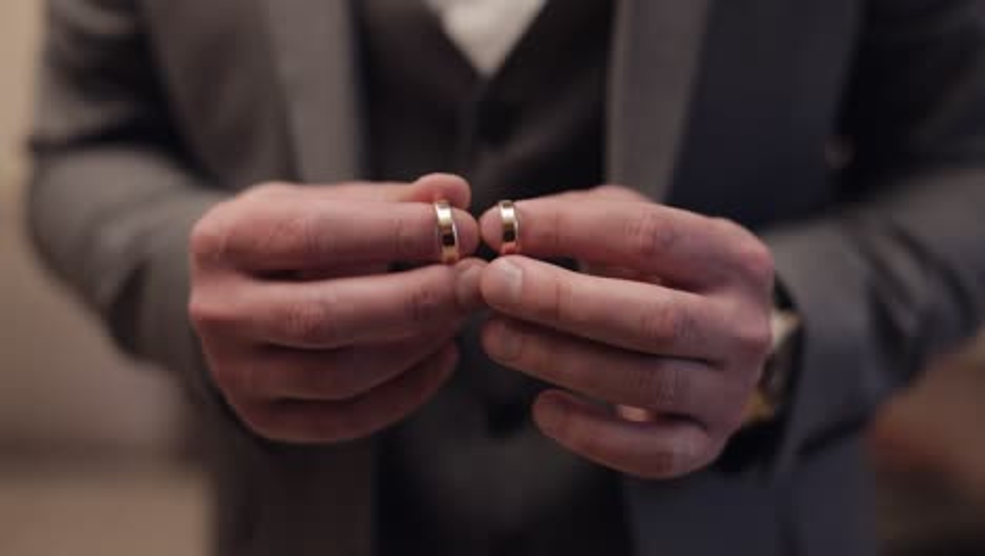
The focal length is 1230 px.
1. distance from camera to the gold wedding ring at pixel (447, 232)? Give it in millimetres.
373
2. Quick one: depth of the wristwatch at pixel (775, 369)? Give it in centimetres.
47.4
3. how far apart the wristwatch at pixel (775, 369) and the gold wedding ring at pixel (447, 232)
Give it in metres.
0.167
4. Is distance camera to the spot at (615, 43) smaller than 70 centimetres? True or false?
True
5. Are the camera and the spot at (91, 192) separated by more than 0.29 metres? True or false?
True
